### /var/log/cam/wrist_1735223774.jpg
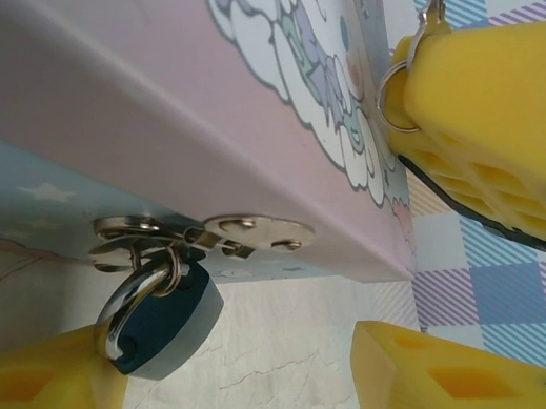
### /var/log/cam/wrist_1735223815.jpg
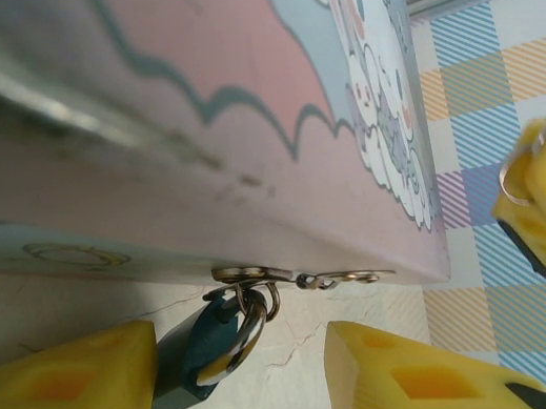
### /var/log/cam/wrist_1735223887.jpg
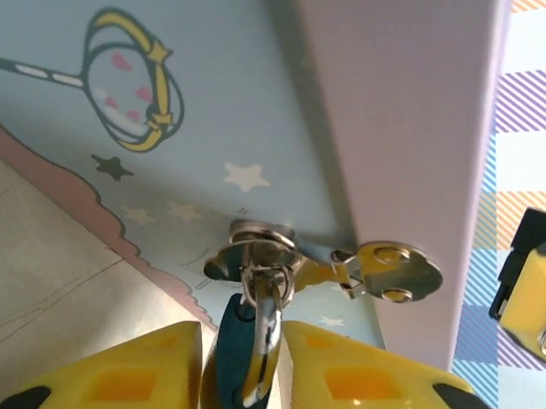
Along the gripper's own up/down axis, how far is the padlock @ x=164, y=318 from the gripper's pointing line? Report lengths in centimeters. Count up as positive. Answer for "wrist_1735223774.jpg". 1.3
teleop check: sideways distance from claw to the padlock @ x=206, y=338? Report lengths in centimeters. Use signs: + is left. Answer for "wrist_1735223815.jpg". 0.7
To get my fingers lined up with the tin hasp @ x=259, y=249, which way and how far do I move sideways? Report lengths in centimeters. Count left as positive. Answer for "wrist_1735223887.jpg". -0.3
